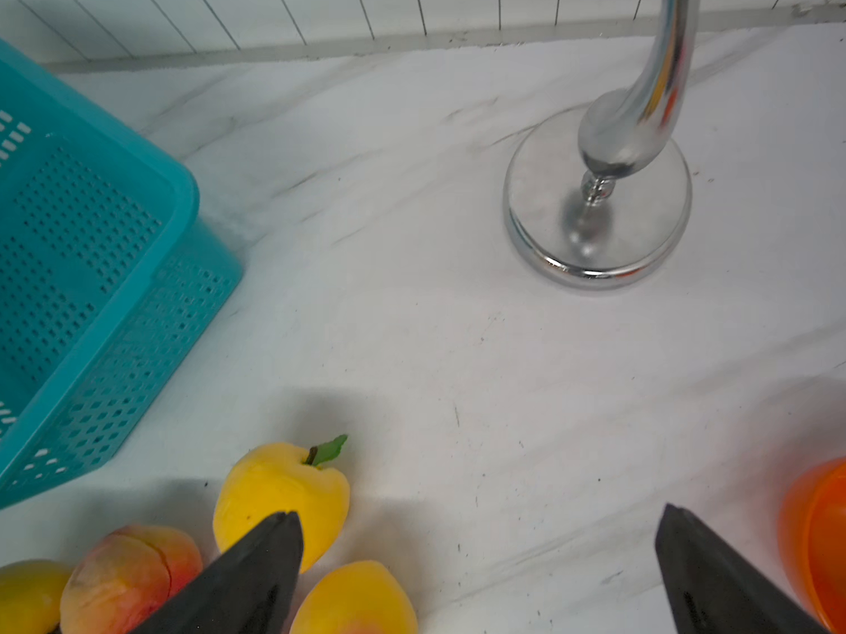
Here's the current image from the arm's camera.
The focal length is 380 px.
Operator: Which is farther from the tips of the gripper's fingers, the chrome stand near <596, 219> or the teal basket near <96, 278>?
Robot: The teal basket.
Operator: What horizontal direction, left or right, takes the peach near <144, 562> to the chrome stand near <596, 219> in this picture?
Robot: Right.
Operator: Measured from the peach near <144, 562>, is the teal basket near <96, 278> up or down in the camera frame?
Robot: Up.
